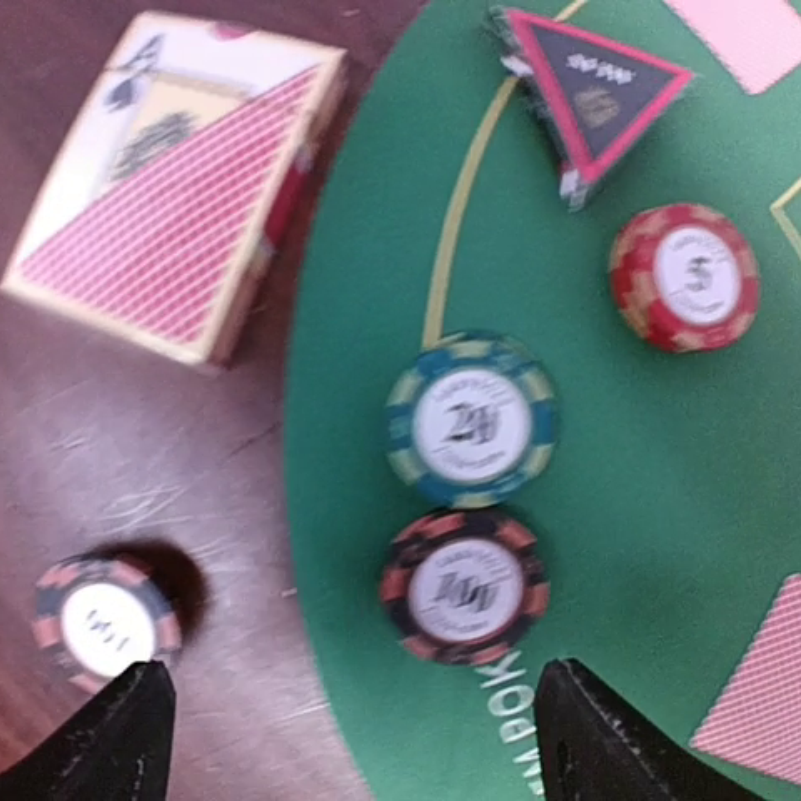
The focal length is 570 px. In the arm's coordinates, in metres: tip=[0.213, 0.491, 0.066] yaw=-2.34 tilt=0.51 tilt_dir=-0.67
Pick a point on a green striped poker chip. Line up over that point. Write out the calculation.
Green striped poker chip: at (473, 409)
Spot straight below the gripper: (364, 621)
Error right in the picture ≈ 0.027 m
Error up in the picture ≈ 0.054 m
Picture right, in the arm's axes = (cos(yaw), sin(yaw)) = (cos(-2.34), sin(-2.34)) = (-0.696, -0.718)
Picture up, in the arm's axes = (-sin(yaw), cos(yaw)) = (0.718, -0.696)
Move = error right × picture right + error up × picture up = 0.027 × (-0.696, -0.718) + 0.054 × (0.718, -0.696) = (0.020, -0.057) m
Target = tip + move = (0.213, 0.491) + (0.020, -0.057) = (0.233, 0.434) m
Distance to move = √(0.020² + (-0.057)²) = 0.060 m
Already lined up (within 0.02 m)? 0.060 ≥ 0.02, so no
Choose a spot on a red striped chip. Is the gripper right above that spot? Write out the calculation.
Red striped chip: at (683, 266)
Spot straight below the gripper: (364, 621)
Error right in the picture ≈ 0.087 m
Error up in the picture ≈ 0.090 m
Picture right, in the arm's axes = (cos(yaw), sin(yaw)) = (cos(-2.34), sin(-2.34)) = (-0.696, -0.718)
Picture up, in the arm's axes = (-sin(yaw), cos(yaw)) = (0.718, -0.696)
Move = error right × picture right + error up × picture up = 0.087 × (-0.696, -0.718) + 0.090 × (0.718, -0.696) = (0.004, -0.125) m
Target = tip + move = (0.213, 0.491) + (0.004, -0.125) = (0.217, 0.366) m
Distance to move = √(0.004² + (-0.125)²) = 0.125 m
Lined up (within 0.02 m)? 0.125 ≥ 0.02, so no
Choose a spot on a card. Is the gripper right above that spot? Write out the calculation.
Card: at (758, 37)
Spot straight below the gripper: (364, 621)
Error right in the picture ≈ 0.154 m
Error up in the picture ≈ 0.190 m
Picture right, in the arm's axes = (cos(yaw), sin(yaw)) = (cos(-2.34), sin(-2.34)) = (-0.696, -0.718)
Picture up, in the arm's axes = (-sin(yaw), cos(yaw)) = (0.718, -0.696)
Move = error right × picture right + error up × picture up = 0.154 × (-0.696, -0.718) + 0.190 × (0.718, -0.696) = (0.029, -0.243) m
Target = tip + move = (0.213, 0.491) + (0.029, -0.243) = (0.242, 0.248) m
Distance to move = √(0.029² + (-0.243)²) = 0.245 m
Lined up (within 0.02 m)? 0.245 ≥ 0.02, so no
